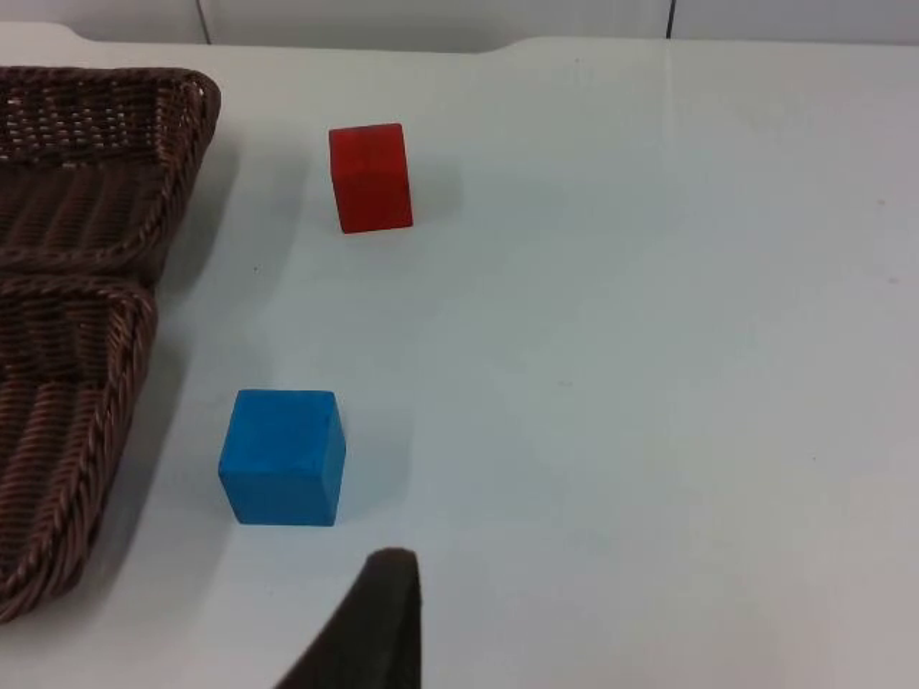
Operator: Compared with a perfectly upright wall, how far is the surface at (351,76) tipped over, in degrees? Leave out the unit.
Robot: 90
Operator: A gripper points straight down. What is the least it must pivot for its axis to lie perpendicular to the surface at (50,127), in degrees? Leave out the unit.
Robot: 71
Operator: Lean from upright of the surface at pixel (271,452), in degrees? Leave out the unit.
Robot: 88
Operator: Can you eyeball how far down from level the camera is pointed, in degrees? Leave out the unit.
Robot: 48
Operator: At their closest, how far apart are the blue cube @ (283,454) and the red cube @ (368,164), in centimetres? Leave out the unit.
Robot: 17
